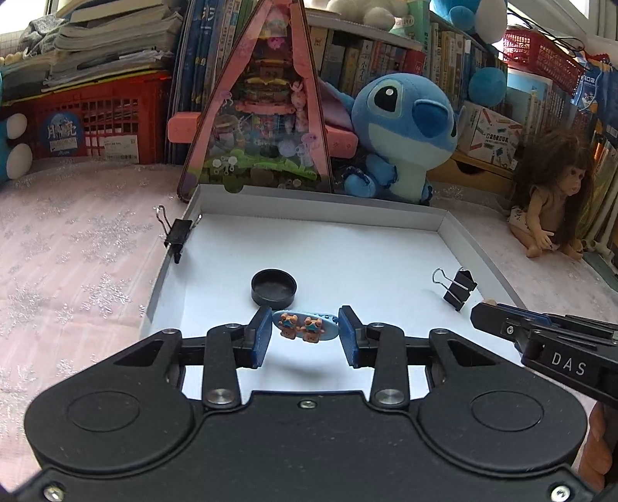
the flat oval bear clip at (304, 325) distance from lens: 14.4 cm.
point (485, 190) camera range: 45.7 cm.
camera depth of point (206, 193): 28.4 cm.
camera depth of point (503, 166): 45.1 cm.
depth of point (474, 68): 39.1 cm.
point (485, 190) to the flat oval bear clip at (304, 325) dist: 47.8 cm.
